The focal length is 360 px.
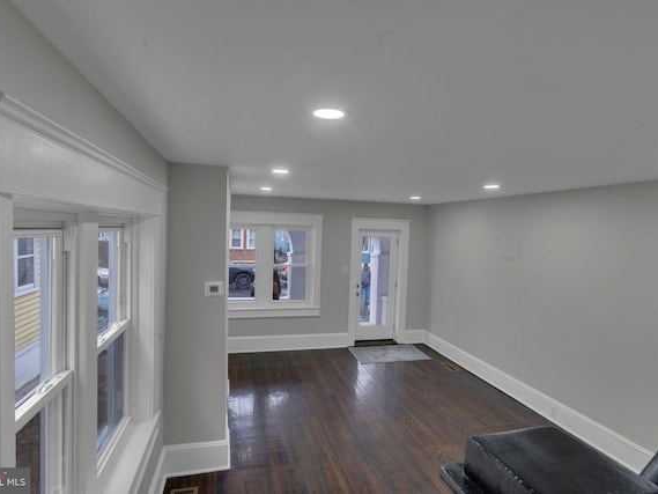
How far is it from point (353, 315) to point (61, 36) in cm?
525

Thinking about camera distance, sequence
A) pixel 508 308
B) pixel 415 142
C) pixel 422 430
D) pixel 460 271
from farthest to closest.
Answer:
pixel 460 271 > pixel 508 308 > pixel 422 430 > pixel 415 142

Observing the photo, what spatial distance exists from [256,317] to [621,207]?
439 centimetres

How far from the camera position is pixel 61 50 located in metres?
0.91

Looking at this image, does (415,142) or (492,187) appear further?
(492,187)

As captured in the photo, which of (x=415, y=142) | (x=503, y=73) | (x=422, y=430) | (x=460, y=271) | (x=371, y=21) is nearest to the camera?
(x=371, y=21)

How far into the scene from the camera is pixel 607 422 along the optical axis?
3.12 m

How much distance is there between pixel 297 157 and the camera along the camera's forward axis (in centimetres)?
230

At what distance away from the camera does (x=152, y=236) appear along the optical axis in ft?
7.04

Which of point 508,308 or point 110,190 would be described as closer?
point 110,190

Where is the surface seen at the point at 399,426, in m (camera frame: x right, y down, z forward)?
(0.67, 1.72, 3.49)

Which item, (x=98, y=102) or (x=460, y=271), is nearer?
(x=98, y=102)

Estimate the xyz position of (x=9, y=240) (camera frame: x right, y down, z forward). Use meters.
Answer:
(-0.62, -0.01, 0.69)

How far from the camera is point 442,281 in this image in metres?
5.62

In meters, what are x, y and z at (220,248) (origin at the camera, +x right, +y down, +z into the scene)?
(-0.81, 0.01, 2.66)

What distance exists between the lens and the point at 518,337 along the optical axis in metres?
4.10

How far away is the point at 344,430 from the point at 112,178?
2.99m

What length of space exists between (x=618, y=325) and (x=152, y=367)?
11.8 feet

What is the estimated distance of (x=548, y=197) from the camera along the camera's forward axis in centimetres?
376

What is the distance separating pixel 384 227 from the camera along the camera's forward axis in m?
5.81

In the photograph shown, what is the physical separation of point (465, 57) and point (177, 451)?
3.03m

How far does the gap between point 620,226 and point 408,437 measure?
2.57 m

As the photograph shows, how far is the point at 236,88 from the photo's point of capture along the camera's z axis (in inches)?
45.9
